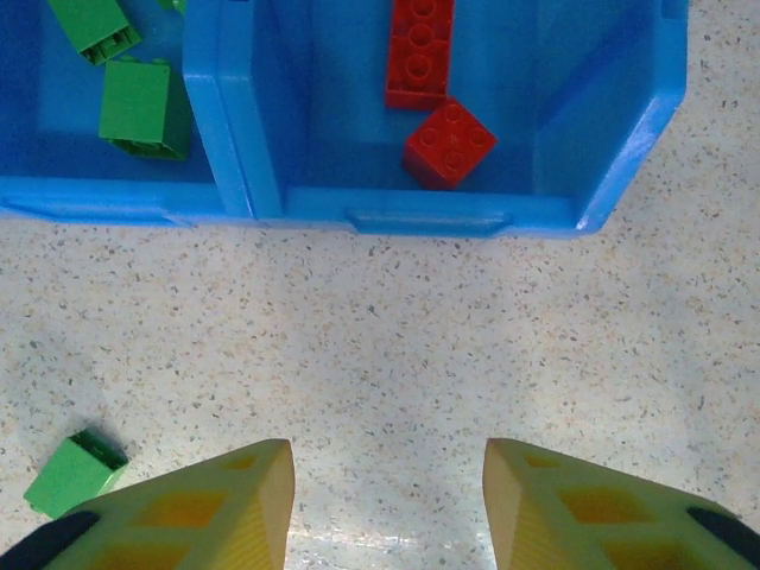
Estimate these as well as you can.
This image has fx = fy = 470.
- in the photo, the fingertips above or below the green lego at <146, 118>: below
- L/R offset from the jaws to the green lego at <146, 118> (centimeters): left: 11.7
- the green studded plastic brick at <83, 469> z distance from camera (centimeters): 23.9
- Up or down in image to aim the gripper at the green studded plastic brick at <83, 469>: down
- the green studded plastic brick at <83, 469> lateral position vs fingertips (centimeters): left: 15.7
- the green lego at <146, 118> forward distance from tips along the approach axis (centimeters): 17.0
